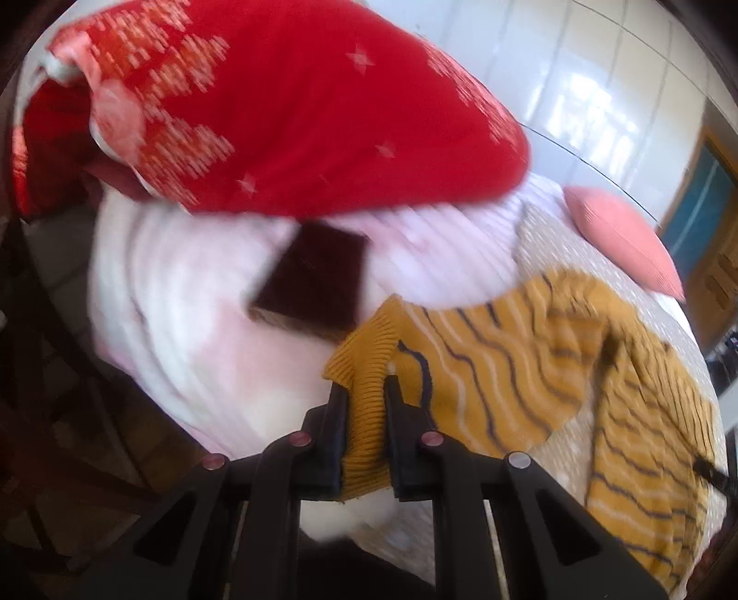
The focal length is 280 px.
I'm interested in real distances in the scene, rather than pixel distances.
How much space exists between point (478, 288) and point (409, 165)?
147 millimetres

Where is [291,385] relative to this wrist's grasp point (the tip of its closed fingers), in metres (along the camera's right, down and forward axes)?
(-0.042, 0.008, 0.024)

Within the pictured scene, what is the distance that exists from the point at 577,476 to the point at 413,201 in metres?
0.337

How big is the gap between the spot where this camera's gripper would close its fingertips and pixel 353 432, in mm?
42

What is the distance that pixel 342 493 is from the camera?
2.57 inches

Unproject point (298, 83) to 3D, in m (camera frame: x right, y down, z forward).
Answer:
(-0.047, -0.157, 0.148)

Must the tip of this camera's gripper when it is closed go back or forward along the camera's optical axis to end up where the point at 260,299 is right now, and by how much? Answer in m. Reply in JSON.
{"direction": "forward", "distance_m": 0.050}

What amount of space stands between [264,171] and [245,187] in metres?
0.022

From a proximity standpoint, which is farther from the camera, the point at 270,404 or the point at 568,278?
the point at 568,278

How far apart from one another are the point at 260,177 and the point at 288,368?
159 mm

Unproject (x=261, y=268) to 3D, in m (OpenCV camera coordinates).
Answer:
(-0.080, -0.031, 0.205)

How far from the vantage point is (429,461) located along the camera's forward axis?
0.070m

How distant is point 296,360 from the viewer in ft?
0.539

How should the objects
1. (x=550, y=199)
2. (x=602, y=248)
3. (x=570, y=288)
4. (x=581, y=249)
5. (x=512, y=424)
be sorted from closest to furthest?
(x=512, y=424)
(x=570, y=288)
(x=581, y=249)
(x=602, y=248)
(x=550, y=199)

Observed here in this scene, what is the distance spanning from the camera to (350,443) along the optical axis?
8.6cm

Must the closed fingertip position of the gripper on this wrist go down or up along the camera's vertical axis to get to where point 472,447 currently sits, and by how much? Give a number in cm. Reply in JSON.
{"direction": "down", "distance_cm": 3.8}

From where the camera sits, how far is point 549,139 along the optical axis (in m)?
1.466

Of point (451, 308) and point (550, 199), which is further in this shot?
point (550, 199)

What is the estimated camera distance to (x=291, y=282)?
7.99 inches

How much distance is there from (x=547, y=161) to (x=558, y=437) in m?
2.200

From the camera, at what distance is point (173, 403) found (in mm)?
233

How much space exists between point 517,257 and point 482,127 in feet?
0.578

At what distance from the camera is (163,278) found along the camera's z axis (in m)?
0.186

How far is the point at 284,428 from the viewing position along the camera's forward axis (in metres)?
0.144

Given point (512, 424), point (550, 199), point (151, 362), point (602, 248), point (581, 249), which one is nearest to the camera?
point (512, 424)

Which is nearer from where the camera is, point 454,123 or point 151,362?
point 151,362

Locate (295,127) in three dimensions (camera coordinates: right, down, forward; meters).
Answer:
(-0.053, -0.138, 0.179)
